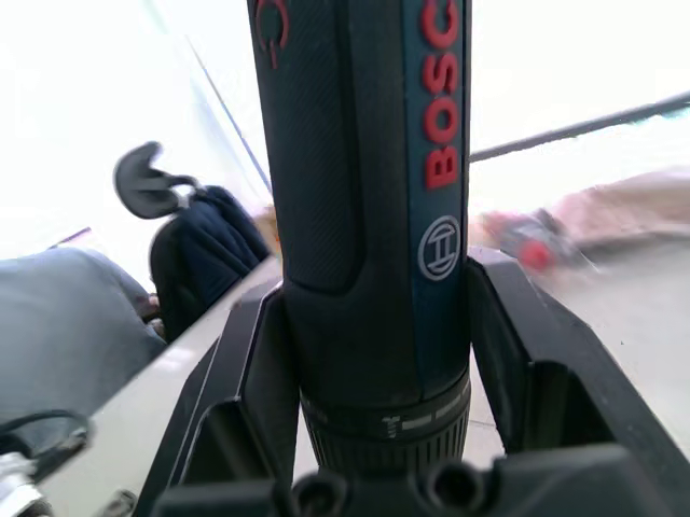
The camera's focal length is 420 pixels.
camera depth of point (552, 321) - 0.063 m
depth of point (303, 331) - 0.081 m
camera proximity point (355, 141) vs point (332, 422) - point (355, 141)
range to point (336, 162) - 0.064 m
